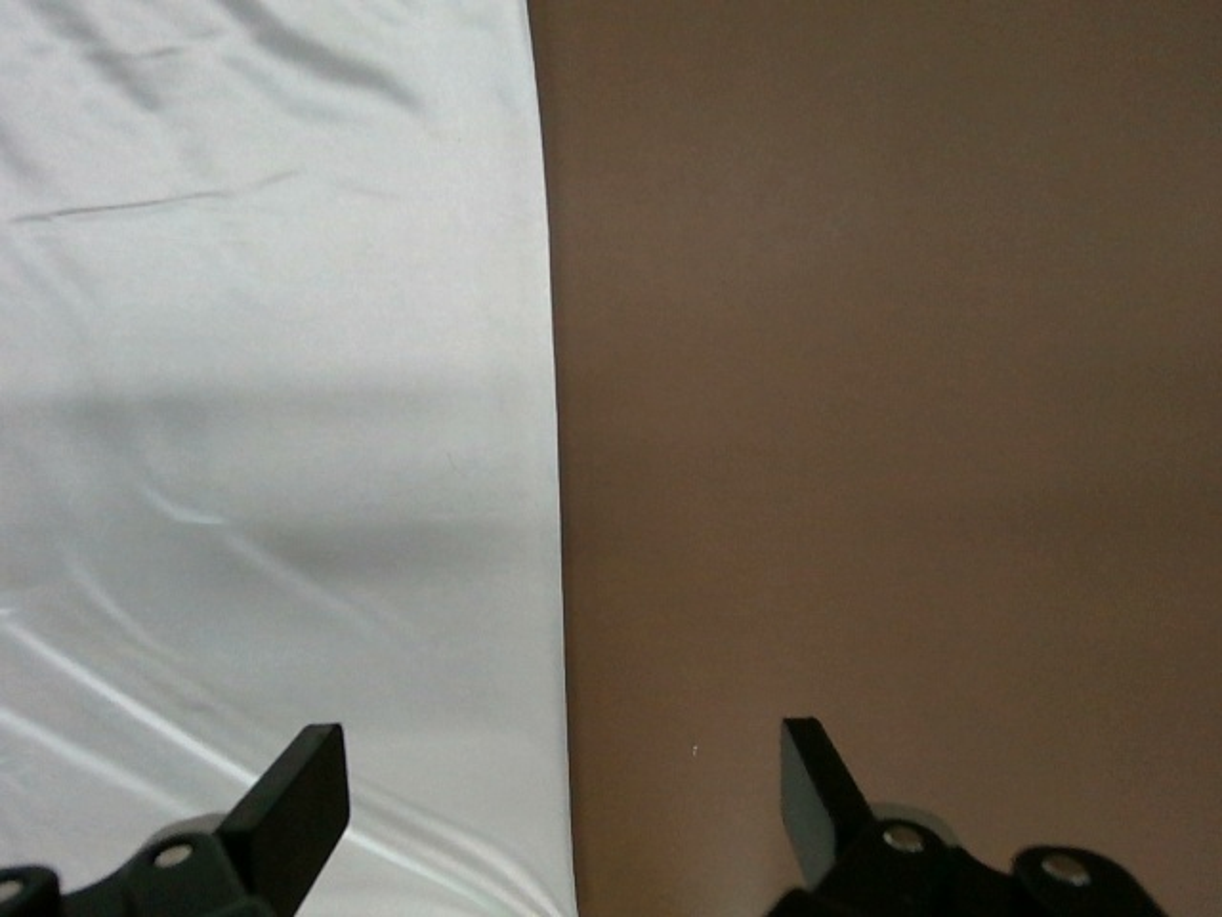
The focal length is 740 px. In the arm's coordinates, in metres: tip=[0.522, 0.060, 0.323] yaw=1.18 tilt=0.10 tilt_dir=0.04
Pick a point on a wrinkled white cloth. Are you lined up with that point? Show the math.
Wrinkled white cloth: at (277, 392)
Going straight down, the gripper lands at: (571, 448)
Error right in the image ≈ -0.183 m
Error up in the image ≈ 0.040 m
Image right, in the arm's axes = (cos(yaw), sin(yaw)) = (cos(1.18), sin(1.18)) = (0.381, 0.925)
Image up, in the arm's axes = (-sin(yaw), cos(yaw)) = (-0.925, 0.381)
Move = error right × image right + error up × image up = -0.183 × (0.381, 0.925) + 0.040 × (-0.925, 0.381) = (-0.107, -0.154) m
New position = tip + move = (0.522, 0.060) + (-0.107, -0.154) = (0.415, -0.094) m
Length of the move = √((-0.107)² + (-0.154)²) = 0.188 m
Lined up (within 0.02 m)? 0.188 ≥ 0.02, so no
